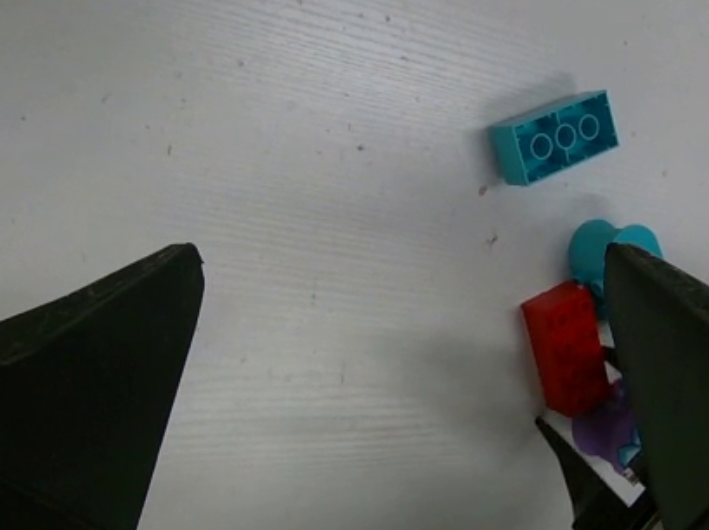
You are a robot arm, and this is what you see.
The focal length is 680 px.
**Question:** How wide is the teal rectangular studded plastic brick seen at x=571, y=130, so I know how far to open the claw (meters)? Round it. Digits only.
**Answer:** 0.03

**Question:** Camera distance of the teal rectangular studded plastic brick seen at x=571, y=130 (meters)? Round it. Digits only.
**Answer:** 0.35

